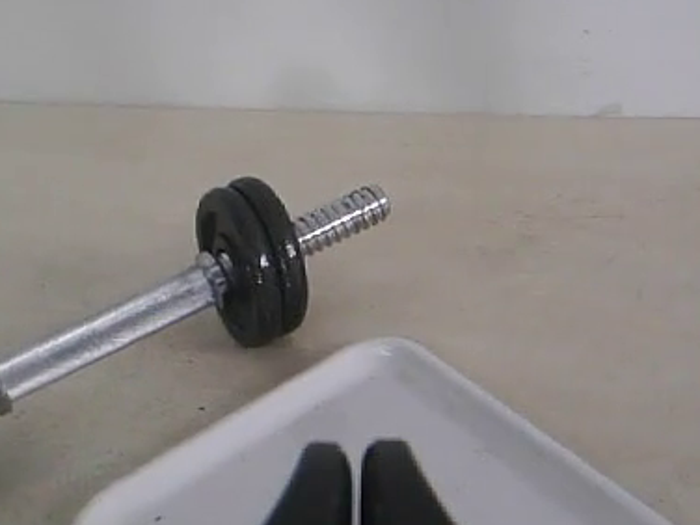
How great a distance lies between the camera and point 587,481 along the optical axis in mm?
389

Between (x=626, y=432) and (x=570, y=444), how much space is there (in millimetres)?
25

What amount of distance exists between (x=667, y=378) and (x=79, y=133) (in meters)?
0.65

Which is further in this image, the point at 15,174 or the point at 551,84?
the point at 15,174

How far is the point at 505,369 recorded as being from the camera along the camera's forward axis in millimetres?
471

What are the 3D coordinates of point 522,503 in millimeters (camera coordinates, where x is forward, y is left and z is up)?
(395, -74, -104)

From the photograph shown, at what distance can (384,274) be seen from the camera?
1.878 ft

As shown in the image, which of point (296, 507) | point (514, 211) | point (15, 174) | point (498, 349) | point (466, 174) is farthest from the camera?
point (15, 174)

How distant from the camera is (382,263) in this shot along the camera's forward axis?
58.3 centimetres

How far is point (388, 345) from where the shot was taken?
49.6cm

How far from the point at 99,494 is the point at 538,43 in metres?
0.45

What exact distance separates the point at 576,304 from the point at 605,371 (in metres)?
0.06

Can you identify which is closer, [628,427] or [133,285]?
[628,427]

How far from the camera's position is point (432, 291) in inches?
21.46

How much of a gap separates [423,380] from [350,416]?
42 mm

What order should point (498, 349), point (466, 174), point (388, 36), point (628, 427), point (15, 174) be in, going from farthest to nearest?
point (15, 174) → point (388, 36) → point (466, 174) → point (498, 349) → point (628, 427)

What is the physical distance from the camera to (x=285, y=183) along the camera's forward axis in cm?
71.1

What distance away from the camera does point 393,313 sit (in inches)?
21.00

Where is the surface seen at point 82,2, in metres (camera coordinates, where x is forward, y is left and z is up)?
(0.883, 0.254, 0.248)

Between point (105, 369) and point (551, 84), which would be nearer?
point (105, 369)

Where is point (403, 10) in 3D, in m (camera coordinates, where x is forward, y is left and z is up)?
(0.719, -0.042, 0.198)

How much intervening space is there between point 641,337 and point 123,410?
281mm

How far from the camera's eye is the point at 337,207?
0.54 m
